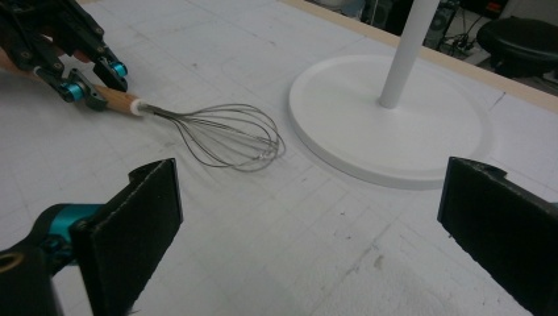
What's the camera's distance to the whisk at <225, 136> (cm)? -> The depth is 27.1 cm.
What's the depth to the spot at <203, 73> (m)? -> It's 0.349 m away.
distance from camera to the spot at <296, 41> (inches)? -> Estimated at 16.5 in.
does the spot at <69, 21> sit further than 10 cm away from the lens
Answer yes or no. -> yes
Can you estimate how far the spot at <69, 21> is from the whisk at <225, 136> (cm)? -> Just about 18.7 cm.
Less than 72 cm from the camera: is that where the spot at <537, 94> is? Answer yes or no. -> yes
